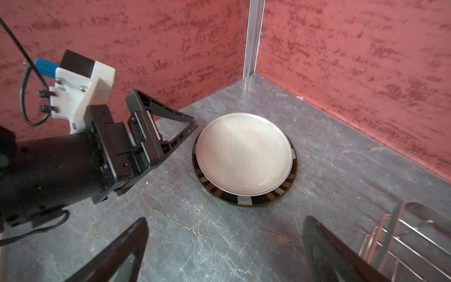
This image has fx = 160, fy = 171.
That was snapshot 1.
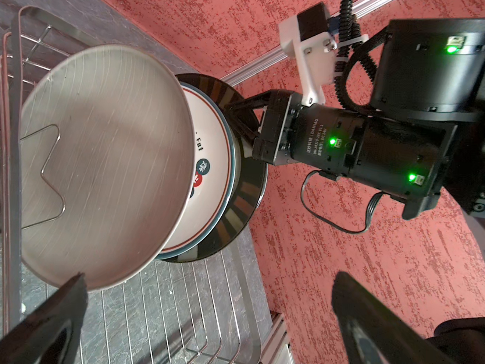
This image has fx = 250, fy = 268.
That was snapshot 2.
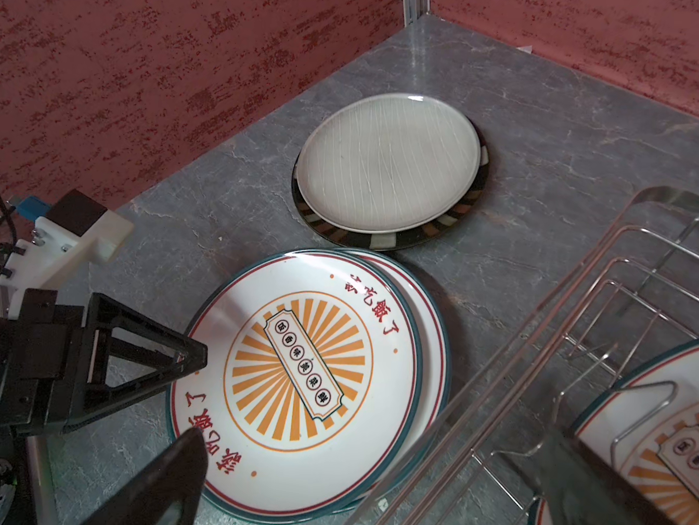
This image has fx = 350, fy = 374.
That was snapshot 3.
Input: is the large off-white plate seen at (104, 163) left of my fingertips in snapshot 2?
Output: Yes
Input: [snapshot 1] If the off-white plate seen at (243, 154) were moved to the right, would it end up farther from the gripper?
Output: Yes
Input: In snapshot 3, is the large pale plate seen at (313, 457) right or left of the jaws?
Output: Left
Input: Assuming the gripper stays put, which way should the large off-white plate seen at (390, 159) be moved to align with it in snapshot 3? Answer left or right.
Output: Left
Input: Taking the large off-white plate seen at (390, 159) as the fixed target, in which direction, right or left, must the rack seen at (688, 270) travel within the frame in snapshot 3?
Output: Left
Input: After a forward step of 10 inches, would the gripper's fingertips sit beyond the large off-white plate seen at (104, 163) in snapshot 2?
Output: Yes
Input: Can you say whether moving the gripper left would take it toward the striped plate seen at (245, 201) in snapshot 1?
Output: No
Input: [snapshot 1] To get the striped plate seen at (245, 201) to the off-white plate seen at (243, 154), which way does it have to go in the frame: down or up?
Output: Up
